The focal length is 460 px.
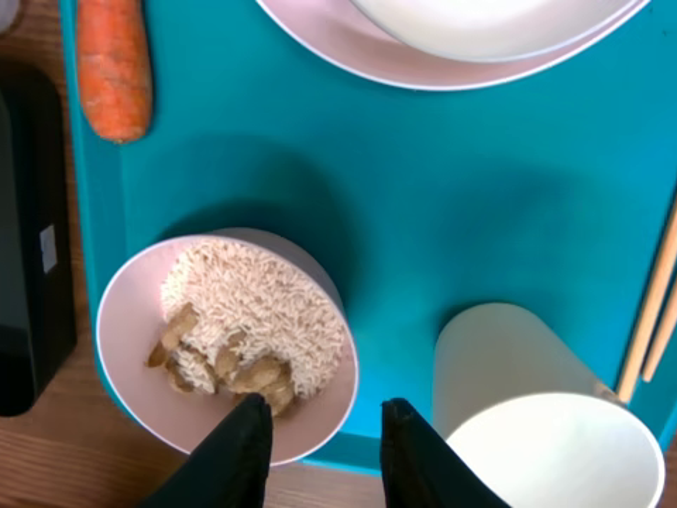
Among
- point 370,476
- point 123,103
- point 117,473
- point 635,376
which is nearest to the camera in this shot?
point 123,103

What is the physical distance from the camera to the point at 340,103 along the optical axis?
0.200 m

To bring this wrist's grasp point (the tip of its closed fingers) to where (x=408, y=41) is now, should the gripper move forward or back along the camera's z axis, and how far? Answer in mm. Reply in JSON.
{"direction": "forward", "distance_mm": 46}

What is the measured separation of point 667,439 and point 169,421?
24.7 cm

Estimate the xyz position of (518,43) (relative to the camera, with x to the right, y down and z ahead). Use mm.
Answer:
(56, -65, 143)

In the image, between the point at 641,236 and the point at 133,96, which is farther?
the point at 641,236

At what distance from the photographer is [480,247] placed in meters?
0.217

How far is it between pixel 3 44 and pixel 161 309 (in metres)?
0.146

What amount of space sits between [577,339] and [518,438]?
0.095 m

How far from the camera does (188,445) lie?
0.728ft

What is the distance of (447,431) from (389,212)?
0.325ft

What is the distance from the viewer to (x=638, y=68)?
0.602ft

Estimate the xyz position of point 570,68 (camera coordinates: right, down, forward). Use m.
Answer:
(0.093, -0.075, 0.186)

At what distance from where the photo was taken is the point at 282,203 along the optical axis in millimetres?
219

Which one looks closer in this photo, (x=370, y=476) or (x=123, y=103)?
(x=123, y=103)

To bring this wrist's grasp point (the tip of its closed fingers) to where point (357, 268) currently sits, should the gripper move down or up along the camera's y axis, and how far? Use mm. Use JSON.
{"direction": "up", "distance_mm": 27}

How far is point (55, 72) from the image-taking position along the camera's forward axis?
212 mm

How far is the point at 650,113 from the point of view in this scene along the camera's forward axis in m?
0.189

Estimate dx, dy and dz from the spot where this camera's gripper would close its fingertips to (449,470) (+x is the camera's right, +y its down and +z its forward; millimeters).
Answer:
(19, -4, -31)

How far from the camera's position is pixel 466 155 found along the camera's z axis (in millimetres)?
203

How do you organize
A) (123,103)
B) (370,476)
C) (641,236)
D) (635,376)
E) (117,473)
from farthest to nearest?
(117,473)
(370,476)
(635,376)
(641,236)
(123,103)

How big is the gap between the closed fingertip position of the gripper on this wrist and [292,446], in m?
0.139

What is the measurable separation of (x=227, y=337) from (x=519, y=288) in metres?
0.144

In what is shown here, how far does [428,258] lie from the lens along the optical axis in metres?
0.221

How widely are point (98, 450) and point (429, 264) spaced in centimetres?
25.0

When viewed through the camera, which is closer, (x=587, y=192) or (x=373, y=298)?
(x=587, y=192)

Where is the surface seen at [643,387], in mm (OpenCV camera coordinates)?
(154, 67, 233)
